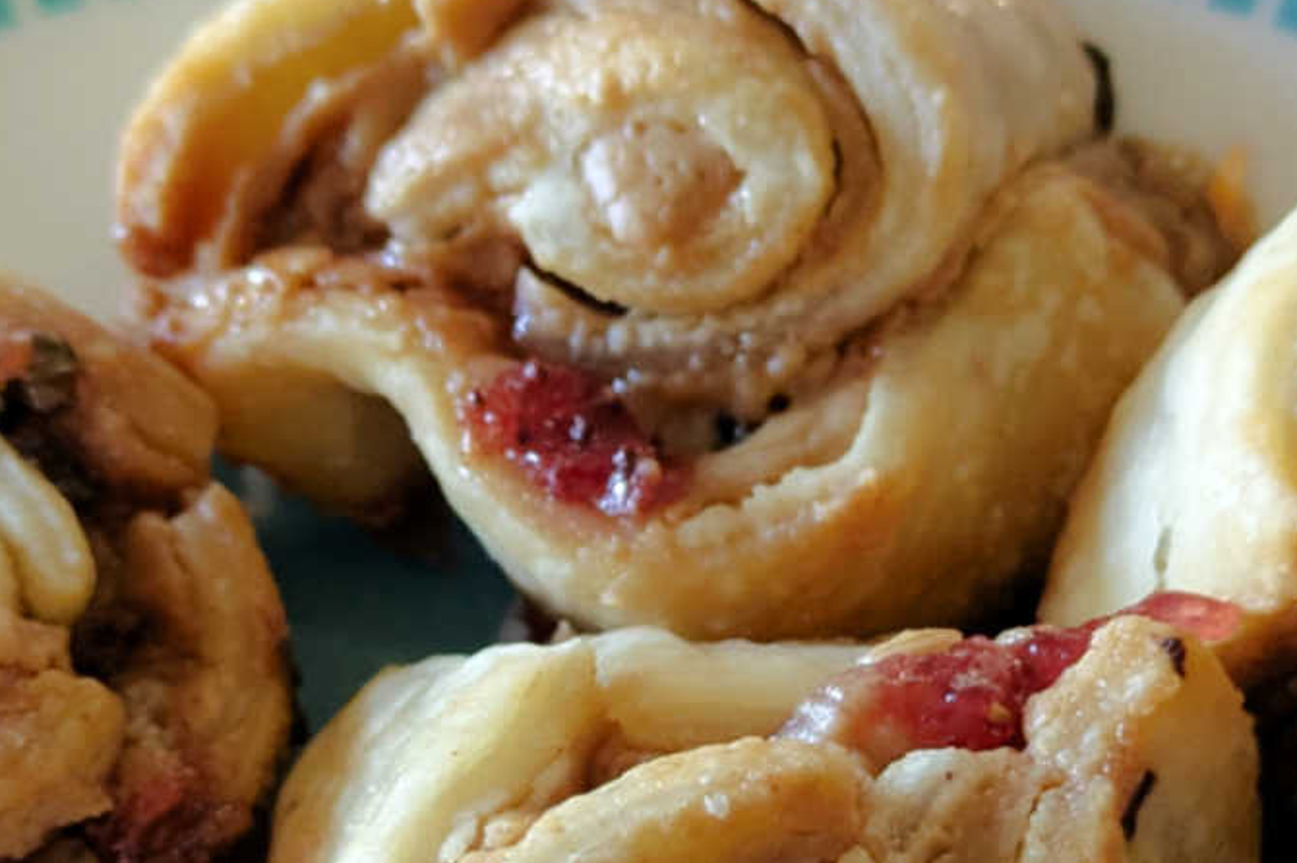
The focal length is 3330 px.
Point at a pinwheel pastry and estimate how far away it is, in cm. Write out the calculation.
Location: (668, 229)
Opposite edges: (128, 136), (1170, 312)
Apparent size = sqrt((1170 - 128)^2 + (312 - 136)^2) = 1057 px
Physical size: about 6.6 cm
Depth = focal length * physical size / apparent size = 3330 * 6.6 / 1057 = 20.8 cm
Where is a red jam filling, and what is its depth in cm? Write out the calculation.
Location: (976, 682)
Opposite edges: (786, 728), (1237, 608)
Apparent size = sqrt((1237 - 786)^2 + (728 - 608)^2) = 467 px
Physical size: about 2.5 cm
Depth = focal length * physical size / apparent size = 3330 * 2.5 / 467 = 17.8 cm
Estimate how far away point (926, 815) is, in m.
0.174
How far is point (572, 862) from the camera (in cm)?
17.3
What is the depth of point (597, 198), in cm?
20.4
